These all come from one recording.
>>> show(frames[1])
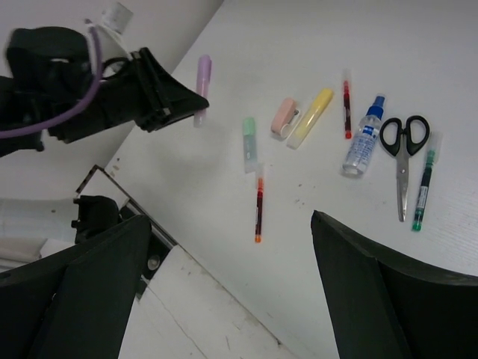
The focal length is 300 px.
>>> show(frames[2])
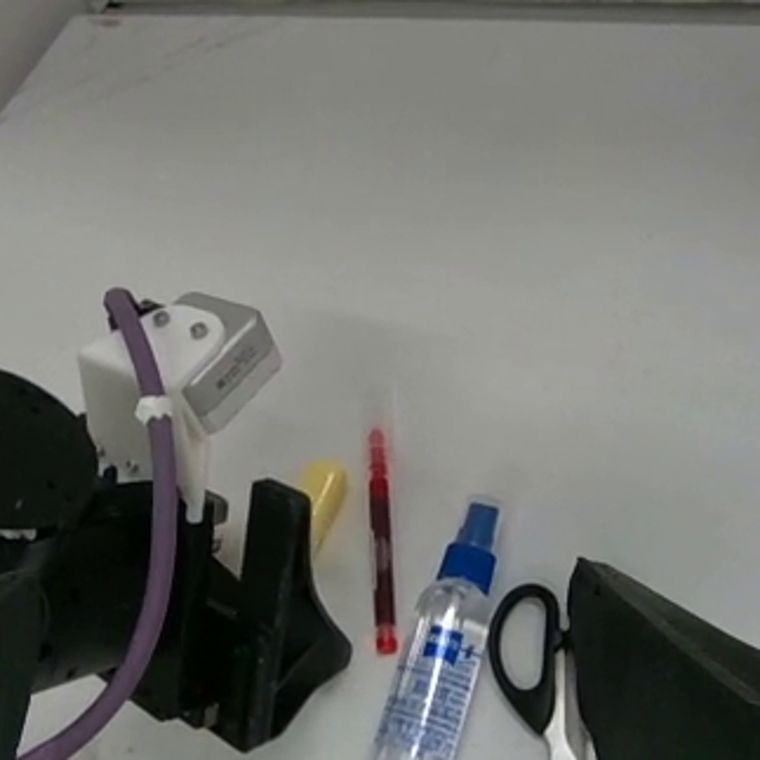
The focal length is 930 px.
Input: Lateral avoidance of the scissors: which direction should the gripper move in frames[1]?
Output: left
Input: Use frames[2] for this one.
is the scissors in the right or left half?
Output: right
